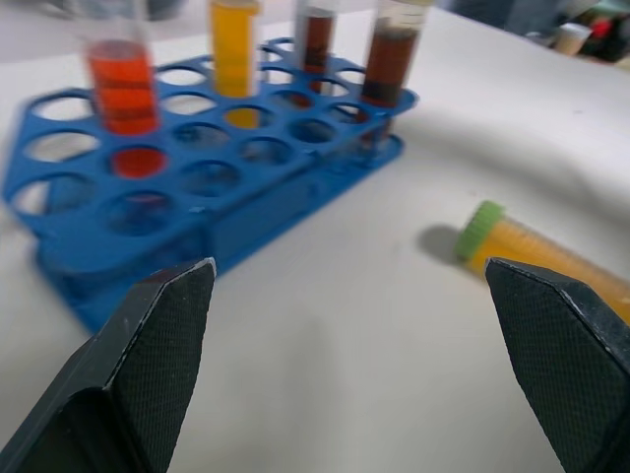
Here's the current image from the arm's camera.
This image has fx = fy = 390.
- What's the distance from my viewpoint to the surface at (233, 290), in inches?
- 7.4 inches.
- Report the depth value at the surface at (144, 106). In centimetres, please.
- 19.2 centimetres.
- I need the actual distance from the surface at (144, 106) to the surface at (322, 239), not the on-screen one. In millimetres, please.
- 114 millimetres.
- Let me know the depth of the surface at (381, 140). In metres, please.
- 0.265 metres.
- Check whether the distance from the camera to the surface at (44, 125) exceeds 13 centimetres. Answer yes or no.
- Yes.
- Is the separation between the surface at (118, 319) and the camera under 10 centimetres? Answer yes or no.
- Yes.
